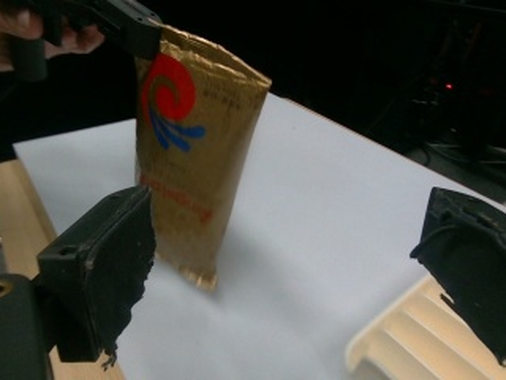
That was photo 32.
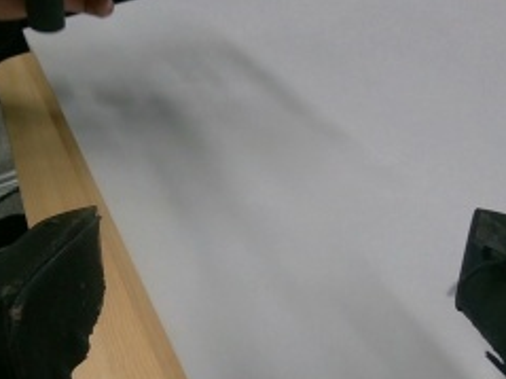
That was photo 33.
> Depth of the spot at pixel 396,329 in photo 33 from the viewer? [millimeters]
About 225 mm
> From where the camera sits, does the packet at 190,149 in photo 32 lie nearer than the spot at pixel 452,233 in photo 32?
No
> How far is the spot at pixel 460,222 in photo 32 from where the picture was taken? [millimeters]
About 79 mm
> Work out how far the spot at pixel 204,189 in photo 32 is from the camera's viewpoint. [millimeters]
About 229 mm
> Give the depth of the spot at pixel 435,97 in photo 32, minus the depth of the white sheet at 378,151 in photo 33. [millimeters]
1497 mm
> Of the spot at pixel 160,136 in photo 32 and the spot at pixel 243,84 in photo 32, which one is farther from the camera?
The spot at pixel 160,136 in photo 32
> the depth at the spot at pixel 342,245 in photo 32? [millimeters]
About 389 mm
